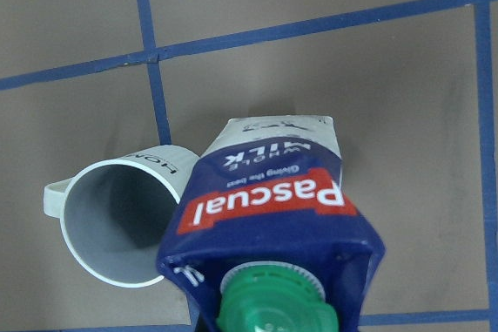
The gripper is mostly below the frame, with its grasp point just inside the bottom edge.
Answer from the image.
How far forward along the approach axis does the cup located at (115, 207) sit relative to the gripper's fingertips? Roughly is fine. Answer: 15 centimeters
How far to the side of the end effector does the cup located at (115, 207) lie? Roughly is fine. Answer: Left by 10 centimeters
